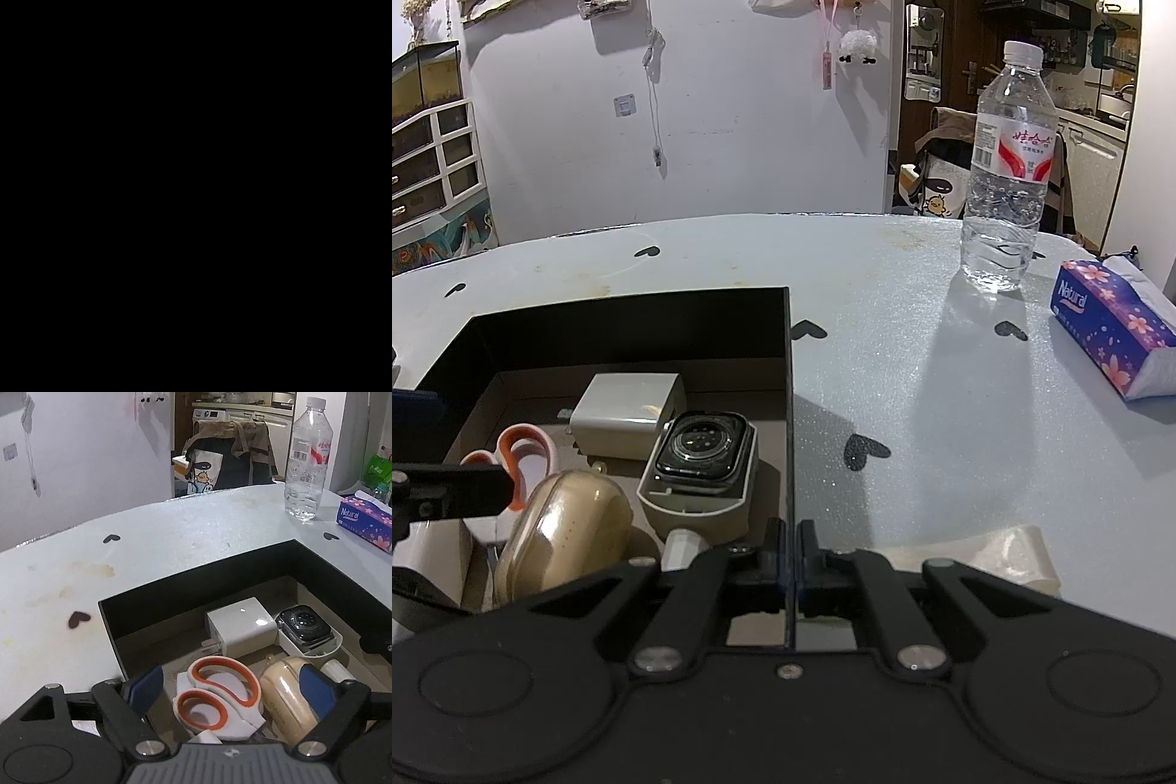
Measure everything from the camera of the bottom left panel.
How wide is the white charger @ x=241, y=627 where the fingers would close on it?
54 millimetres.
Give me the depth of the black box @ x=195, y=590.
234 millimetres.
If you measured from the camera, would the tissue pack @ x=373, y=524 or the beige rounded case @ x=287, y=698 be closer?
The beige rounded case.
